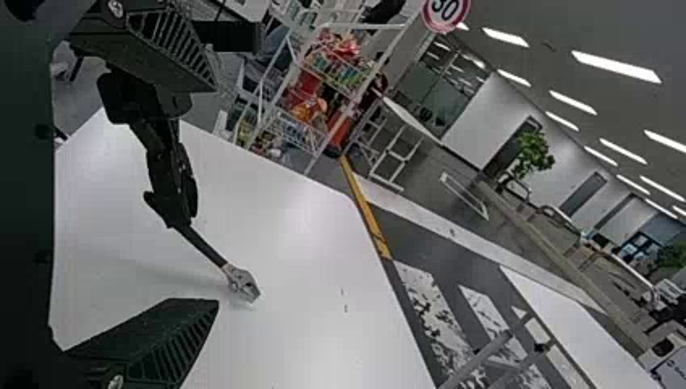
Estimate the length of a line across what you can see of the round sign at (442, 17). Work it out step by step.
True size ≈ 37.9 cm
Edge pixels: (423, 17), (465, 17)
Size in pixels = 465 − 423 = 42 px
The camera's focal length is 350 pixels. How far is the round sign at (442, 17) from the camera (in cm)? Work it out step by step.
Distance = focal length × true size ÷ size in pixels = 350 × 37.9 ÷ 42 = 315.8 cm
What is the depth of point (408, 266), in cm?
262.0
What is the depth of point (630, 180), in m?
6.571
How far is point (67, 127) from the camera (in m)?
1.800
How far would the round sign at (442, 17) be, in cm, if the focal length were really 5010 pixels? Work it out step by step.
Distance = focal length × true size ÷ size in pixels = 5010 × 37.9 ÷ 42 = 4520.9 cm
